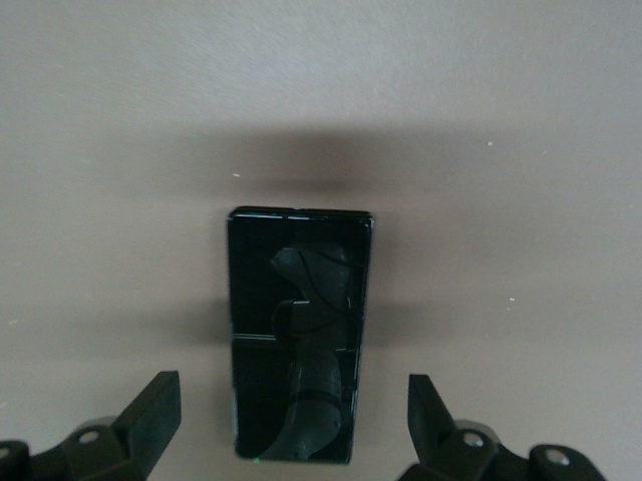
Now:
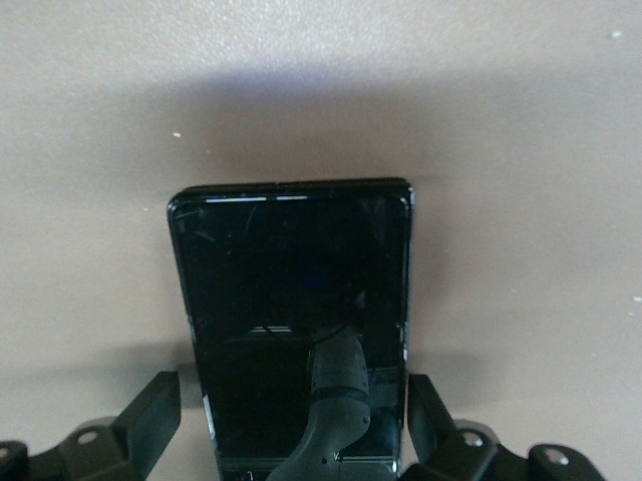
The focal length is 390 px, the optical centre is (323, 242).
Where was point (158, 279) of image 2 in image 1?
[211, 262]
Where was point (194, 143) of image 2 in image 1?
[245, 180]
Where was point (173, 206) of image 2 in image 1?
[231, 218]
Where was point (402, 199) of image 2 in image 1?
[366, 225]
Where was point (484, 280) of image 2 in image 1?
[418, 277]
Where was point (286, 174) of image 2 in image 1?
[299, 203]
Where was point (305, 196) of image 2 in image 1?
[308, 218]
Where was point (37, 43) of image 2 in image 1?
[162, 118]
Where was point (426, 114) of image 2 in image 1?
[384, 174]
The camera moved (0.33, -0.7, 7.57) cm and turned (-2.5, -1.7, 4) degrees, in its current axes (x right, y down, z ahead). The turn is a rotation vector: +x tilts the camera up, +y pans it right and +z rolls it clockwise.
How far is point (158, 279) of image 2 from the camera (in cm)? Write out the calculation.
Same point in image 1: (211, 262)
Lens distortion: small
Without the rotation = (211, 262) rotated by (2.5, 1.7, -4) degrees = (225, 252)
Disparity in x = 225 − 158 = 67 px
Pixels from centre = 225 − 323 = -98 px
Depth = (focal length × move right − pixels from centre × move ahead) / disparity = (390 × 0.33 − (-98) × 7.57) / 67 = (128.7 − (-741.86)) / 67 = 870.56 / 67 = 13.0 cm
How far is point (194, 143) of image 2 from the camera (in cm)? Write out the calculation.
Same point in image 1: (245, 180)
Lens distortion: small
Without the rotation = (245, 180) rotated by (2.5, 1.7, -4) degrees = (252, 168)
Disparity in x = 252 − 194 = 58 px
Pixels from centre = 252 − 323 = -71 px
Depth = (focal length × move right − pixels from centre × move ahead) / disparity = (390 × 0.33 − (-71) × 7.57) / 58 = (128.7 − (-537.47)) / 58 = 666.17 / 58 = 11.5 cm
